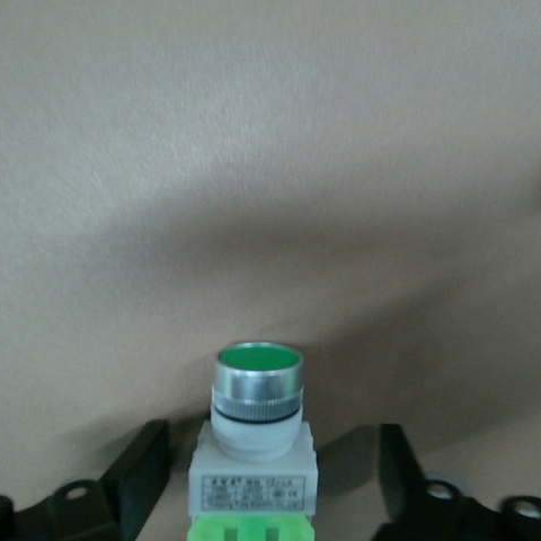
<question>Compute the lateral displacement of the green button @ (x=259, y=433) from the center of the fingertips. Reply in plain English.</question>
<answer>About 2 mm to the left.</answer>
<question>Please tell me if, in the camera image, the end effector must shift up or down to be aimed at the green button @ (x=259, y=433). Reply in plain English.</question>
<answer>Shift up.</answer>
